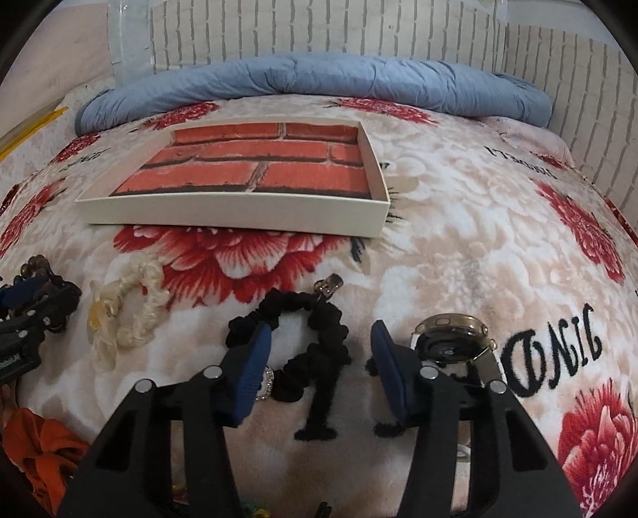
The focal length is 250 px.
> Which is at less depth: pixel 435,171 or the black fabric scrunchie at 322,339?
The black fabric scrunchie at 322,339
> Distance of pixel 355,132 from the lens? Write numbers in words.
Thirty-four centimetres
> please estimate depth for pixel 425,263
Write numbers in words.
Eighteen centimetres
> In three-dimensional space, how far apart are the black fabric scrunchie at 322,339 and pixel 297,340? Write numbers in words.
Two centimetres
> Using depth, how far is pixel 302,391 from pixel 435,171? Write numbers in words.
Thirty centimetres
> How long would a straight line from pixel 355,132 to pixel 274,327 be? Write numbers in words.
Thirty-two centimetres
> does the camera sit more than 5.5 centimetres from pixel 302,391
True or false?
True
